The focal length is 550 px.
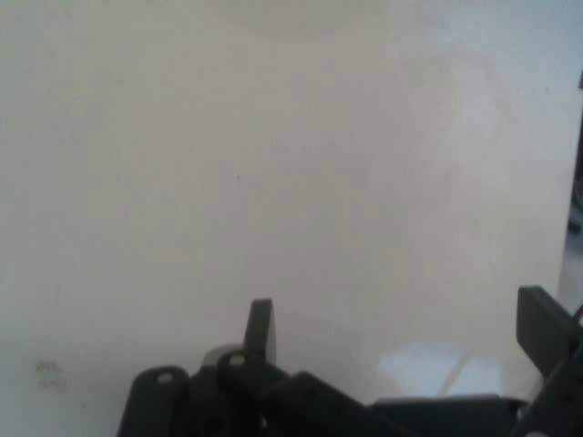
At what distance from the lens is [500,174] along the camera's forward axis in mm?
362

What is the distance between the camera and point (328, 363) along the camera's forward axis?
358 millimetres

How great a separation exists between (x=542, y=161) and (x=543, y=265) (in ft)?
0.22

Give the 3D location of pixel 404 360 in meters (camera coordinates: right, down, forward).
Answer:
(0.072, 0.092, 0.357)

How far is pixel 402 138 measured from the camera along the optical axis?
363 millimetres

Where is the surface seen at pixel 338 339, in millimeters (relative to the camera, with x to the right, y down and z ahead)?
(30, 79, 358)

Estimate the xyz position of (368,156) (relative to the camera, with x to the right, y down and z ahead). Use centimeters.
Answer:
(5.0, -4.1, 36.3)

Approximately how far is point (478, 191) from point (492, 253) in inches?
1.62

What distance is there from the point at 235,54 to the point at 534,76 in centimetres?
19.6

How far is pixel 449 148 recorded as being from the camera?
1.190 feet

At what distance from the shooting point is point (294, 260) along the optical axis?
36.0 cm

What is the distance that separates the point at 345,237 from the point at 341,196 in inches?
1.07

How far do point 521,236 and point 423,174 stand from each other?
7.5 centimetres

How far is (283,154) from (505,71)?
0.15 m

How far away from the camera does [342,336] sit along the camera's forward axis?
35.8cm

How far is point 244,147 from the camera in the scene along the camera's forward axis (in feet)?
1.19

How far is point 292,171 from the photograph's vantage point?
36.2 cm

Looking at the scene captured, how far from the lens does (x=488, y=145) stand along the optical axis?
0.36m
